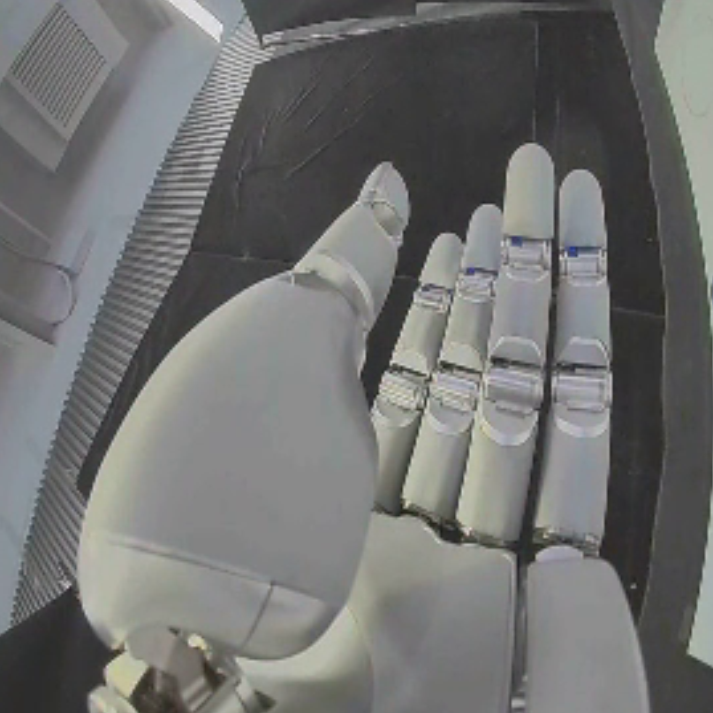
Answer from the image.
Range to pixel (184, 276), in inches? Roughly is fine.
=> It's roughly 43 inches from the lens.
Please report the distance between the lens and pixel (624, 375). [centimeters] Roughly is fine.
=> That's 54 centimeters.
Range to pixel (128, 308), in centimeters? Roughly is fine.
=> Close to 120 centimeters.
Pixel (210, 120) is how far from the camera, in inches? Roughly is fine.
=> The depth is 53 inches.
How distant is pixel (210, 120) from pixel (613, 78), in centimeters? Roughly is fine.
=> Just about 153 centimeters.
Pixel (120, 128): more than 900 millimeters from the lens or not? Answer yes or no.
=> yes
